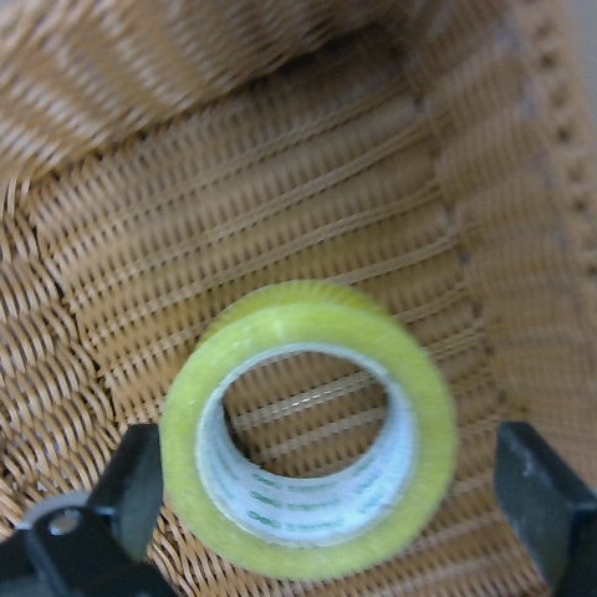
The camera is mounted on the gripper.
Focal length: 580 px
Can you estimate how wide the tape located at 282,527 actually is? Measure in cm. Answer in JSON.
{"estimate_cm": 11.2}

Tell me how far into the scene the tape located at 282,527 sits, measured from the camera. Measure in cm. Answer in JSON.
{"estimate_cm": 24.2}

